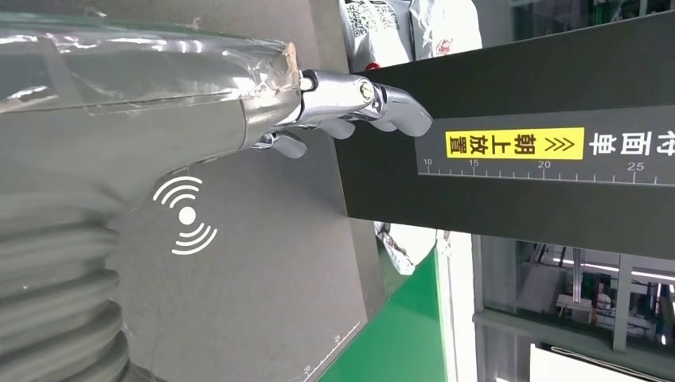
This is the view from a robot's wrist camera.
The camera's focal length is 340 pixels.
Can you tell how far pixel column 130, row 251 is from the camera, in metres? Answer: About 0.205 metres
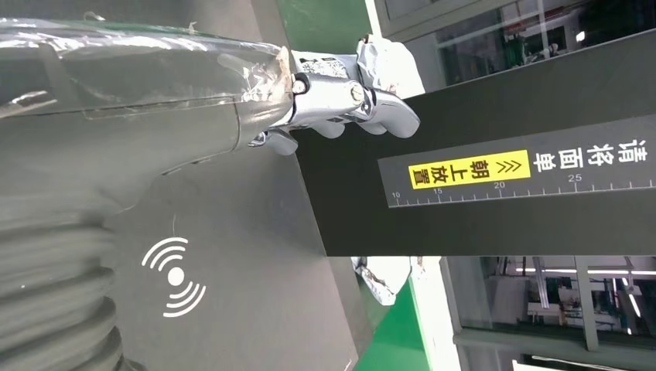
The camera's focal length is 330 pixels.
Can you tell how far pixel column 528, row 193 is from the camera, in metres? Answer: About 0.253 metres
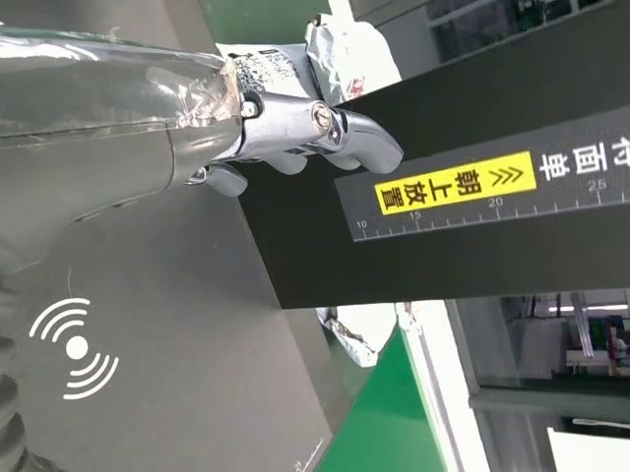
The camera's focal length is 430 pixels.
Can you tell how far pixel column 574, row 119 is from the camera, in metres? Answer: About 0.223 metres
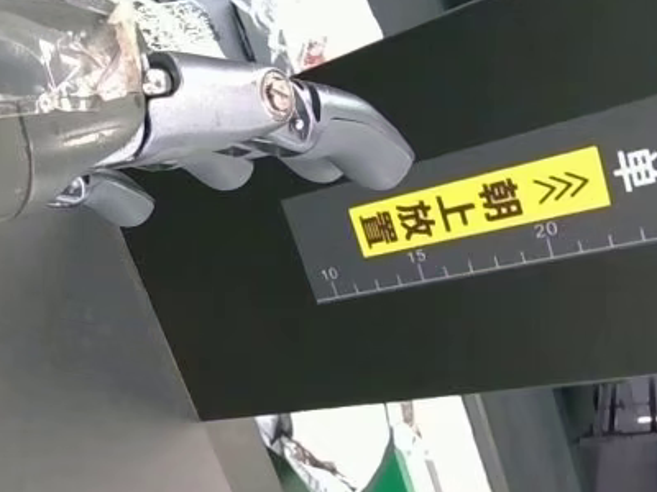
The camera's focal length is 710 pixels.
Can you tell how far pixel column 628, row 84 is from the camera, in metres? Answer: About 0.248 metres
